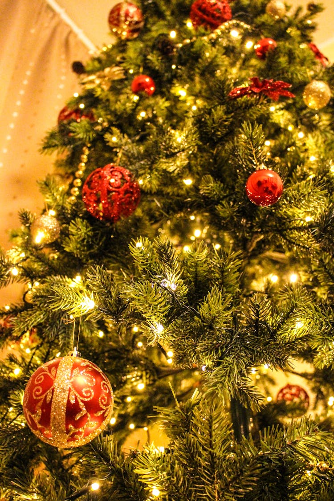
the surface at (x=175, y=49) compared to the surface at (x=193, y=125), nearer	the surface at (x=193, y=125)
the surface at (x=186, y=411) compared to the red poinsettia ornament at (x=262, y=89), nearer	the surface at (x=186, y=411)
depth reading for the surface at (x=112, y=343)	135cm
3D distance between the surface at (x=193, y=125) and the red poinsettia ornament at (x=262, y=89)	19cm
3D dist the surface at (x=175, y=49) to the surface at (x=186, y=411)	114cm
